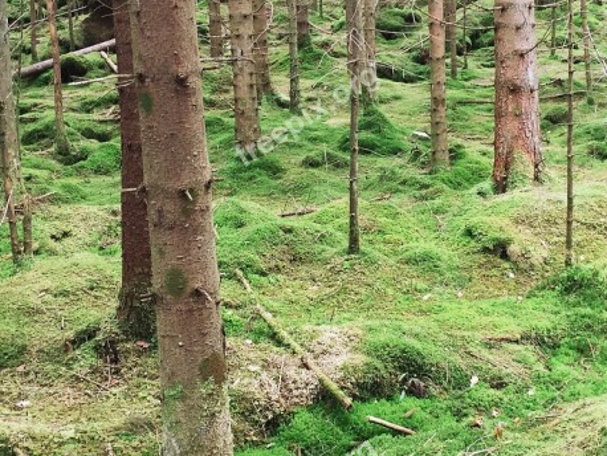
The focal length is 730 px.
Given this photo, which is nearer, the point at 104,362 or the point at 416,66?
the point at 104,362

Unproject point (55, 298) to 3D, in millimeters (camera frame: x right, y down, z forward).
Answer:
(-2211, 620, 6733)

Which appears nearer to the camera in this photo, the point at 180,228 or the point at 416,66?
the point at 180,228

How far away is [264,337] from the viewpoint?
19.9 feet

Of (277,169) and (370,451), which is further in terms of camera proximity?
(277,169)

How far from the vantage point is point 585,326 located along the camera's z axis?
6.35 m

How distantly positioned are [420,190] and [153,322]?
558 centimetres

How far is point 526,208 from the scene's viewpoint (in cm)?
800

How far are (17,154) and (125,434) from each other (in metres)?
6.39

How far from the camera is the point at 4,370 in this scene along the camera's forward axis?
585cm

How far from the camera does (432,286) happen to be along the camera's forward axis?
7082 millimetres

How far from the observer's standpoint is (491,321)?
6.32 m

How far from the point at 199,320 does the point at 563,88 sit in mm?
15832

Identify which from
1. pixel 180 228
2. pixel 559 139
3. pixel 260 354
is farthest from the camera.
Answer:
pixel 559 139

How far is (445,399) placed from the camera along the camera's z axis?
5.45 metres

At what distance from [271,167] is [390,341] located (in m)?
6.60

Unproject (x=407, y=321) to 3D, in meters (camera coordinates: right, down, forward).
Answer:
(0.89, 0.79, 6.32)

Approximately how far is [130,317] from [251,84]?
6527 mm

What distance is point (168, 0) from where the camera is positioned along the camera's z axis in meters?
2.84

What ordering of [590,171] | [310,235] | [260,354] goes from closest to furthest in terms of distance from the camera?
[260,354] → [310,235] → [590,171]

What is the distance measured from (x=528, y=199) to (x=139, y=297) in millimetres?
4516

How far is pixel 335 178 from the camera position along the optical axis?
1182 centimetres

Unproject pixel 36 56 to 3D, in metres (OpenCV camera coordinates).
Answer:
(-7.51, -4.85, 20.63)
